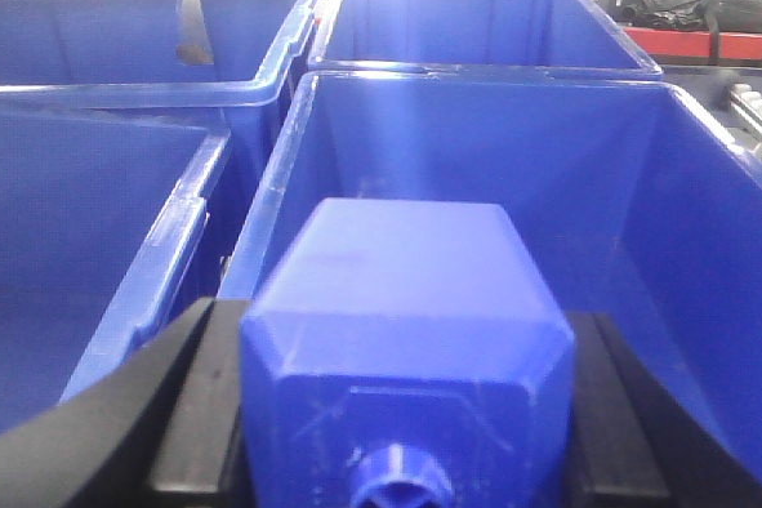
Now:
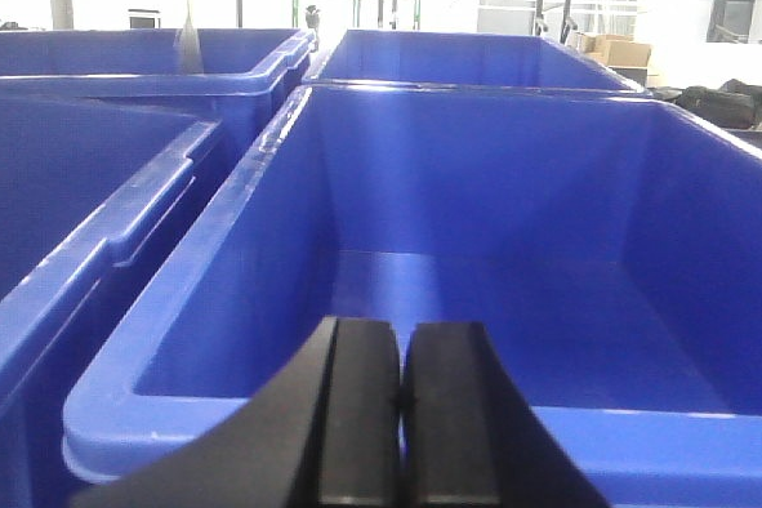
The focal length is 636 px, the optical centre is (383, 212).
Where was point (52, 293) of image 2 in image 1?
hidden
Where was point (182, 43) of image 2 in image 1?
[184, 8]
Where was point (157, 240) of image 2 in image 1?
[179, 296]
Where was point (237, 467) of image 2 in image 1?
on the gripper
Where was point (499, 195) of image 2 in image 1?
[505, 176]
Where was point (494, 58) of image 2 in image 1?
out of view
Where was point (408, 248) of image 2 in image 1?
hidden
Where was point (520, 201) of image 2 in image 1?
[525, 182]
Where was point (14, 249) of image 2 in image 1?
[42, 251]
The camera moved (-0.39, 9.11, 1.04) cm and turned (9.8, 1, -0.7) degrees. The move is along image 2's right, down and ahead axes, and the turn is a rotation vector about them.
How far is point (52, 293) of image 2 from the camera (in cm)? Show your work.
Match in image 1: hidden, so can't triangulate
Estimated depth: about 23.3 cm
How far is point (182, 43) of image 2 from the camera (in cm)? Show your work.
Match in image 1: (184, 8)
Lens distortion: small
Corrected for the turn = (184, 8) rotated by (-9.8, -1, 0.7) degrees = (182, 120)
Parallax in y = 120 - 43 = 77 px
Pixels from centre = 120 - 212 = -92 px
Depth = (focal length * move down - pixels from centre * move ahead) / parallax = (636 * 9.11 - (-92) * 1.04) / 77 = (5793.96 - (-95.68)) / 77 = 5889.64 / 77 = 76.5 cm
